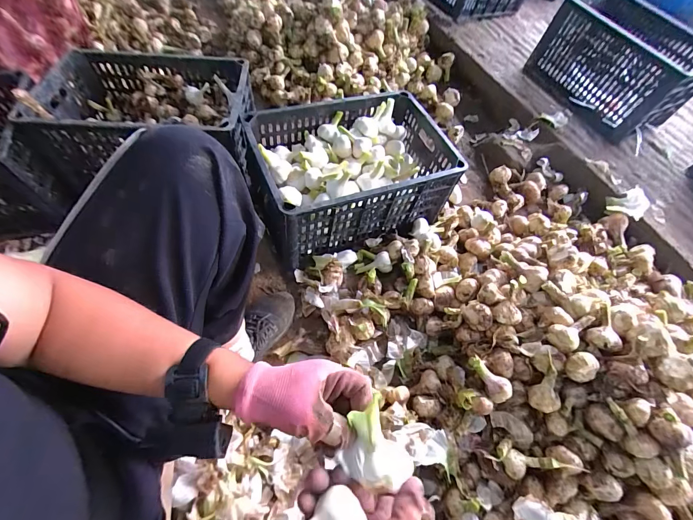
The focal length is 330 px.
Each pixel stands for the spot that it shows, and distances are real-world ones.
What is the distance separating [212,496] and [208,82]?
0.885 m

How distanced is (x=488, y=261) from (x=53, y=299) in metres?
0.846

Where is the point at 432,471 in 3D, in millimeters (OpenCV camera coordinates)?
(167, 408, 630)

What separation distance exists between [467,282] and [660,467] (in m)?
0.414

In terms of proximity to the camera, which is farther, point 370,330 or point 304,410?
point 370,330

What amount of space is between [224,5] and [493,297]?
4.475ft

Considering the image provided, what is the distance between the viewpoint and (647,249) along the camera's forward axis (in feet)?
2.681

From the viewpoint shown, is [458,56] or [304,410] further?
[458,56]

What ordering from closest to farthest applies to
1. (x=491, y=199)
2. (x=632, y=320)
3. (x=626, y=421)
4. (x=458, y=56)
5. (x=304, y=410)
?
(x=304, y=410) → (x=626, y=421) → (x=632, y=320) → (x=491, y=199) → (x=458, y=56)

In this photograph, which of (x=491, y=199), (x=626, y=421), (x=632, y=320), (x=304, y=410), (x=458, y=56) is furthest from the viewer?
(x=458, y=56)

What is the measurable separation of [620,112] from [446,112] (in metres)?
0.498

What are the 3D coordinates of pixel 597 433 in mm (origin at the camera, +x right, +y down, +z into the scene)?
(430, 297, 560)

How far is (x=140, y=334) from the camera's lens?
30.7cm

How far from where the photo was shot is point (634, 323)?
23.32 inches

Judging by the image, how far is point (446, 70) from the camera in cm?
118.2

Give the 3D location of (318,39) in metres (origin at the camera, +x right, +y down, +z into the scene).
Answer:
(-0.085, -0.676, 1.004)

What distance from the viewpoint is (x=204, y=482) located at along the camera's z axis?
1.766 feet

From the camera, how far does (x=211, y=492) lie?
518mm

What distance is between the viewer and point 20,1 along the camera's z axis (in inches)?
32.02

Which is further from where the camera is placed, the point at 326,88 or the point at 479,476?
the point at 326,88

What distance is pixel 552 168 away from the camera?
3.202 feet

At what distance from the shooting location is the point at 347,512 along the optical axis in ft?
0.905

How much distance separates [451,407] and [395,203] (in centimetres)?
43.8
